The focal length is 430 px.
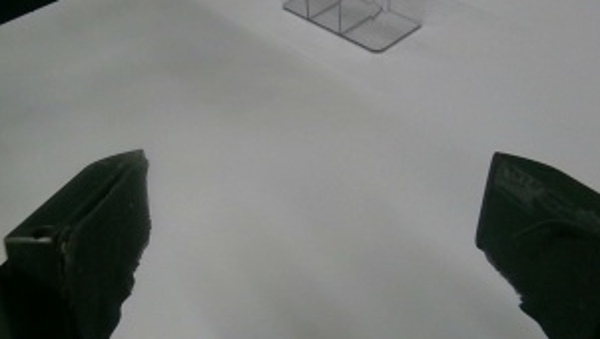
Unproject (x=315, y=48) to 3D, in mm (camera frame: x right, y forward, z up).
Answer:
(13, 369, 103)

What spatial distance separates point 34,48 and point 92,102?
0.136 metres

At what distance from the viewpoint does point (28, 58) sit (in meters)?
0.408

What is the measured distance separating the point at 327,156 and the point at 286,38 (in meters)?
0.147

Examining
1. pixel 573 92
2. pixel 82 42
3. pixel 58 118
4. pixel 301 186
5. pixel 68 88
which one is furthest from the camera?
pixel 82 42

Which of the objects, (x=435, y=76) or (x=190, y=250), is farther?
(x=435, y=76)

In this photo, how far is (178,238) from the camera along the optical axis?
25.6 cm

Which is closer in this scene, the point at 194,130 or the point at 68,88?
the point at 194,130

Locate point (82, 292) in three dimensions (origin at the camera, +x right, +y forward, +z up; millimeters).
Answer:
(-32, 62, -18)

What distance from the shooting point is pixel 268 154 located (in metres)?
0.293

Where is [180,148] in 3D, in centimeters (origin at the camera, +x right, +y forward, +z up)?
(-8.6, 30.5, 1.5)

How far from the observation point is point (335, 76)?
1.118ft

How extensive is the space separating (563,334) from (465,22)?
1.134 ft

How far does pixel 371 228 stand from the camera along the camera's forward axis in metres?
0.249

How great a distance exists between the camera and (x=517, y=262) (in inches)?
3.34

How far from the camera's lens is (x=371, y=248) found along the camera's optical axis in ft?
0.790

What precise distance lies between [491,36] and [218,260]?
278mm

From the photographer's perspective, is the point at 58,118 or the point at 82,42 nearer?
the point at 58,118

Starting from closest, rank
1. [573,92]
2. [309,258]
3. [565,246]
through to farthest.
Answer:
[565,246]
[309,258]
[573,92]

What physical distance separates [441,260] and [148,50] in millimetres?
313

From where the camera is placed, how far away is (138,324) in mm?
224

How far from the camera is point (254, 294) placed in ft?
0.752

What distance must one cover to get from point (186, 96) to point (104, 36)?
15.0 cm
